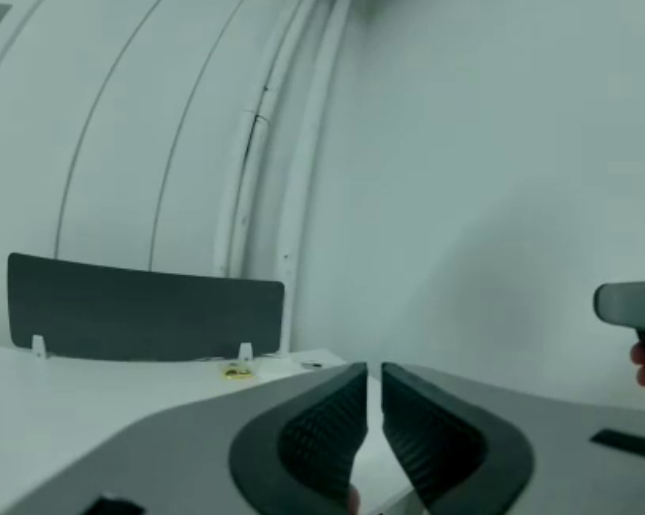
pixel <566, 231> depth value - 33.5 cm
pixel <263, 147> depth value - 80.0 cm
pixel <258, 370> depth value - 66.2 cm
pixel <451, 124> depth value - 61.1 cm
pixel <558, 130> depth value - 34.2 cm
pixel <463, 321> depth value - 52.6 cm
pixel <384, 60> distance from lens - 93.2 cm
